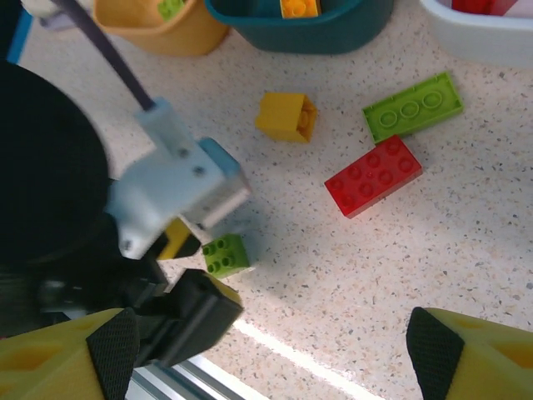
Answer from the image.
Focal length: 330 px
Query: If the gripper slid straight sideways into the red brick at (374, 175), which side of the red brick at (374, 175), as the camera sees it, would take the hit, right or left?
Result: Left.
Query: From the camera's viewpoint, should the yellow brick at (285, 115) be moved right or left to close the sideways gap to the long green brick at (412, 105)?
Result: Right.
Query: If this photo were rotated 180 degrees, would the long green brick at (412, 105) end up to the right or left of the yellow brick at (285, 115)?
Result: Left.
